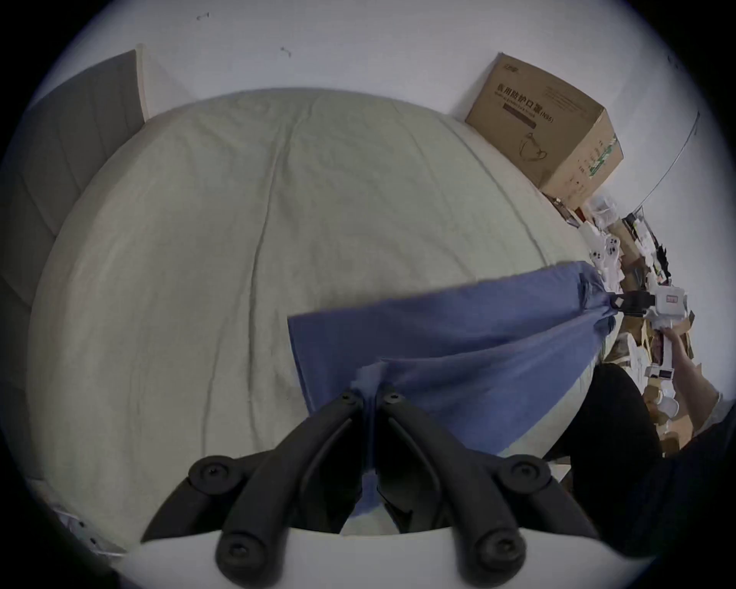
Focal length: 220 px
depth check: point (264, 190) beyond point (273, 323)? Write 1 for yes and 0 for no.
1
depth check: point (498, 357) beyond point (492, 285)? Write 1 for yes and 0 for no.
0
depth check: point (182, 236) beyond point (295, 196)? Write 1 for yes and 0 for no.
0
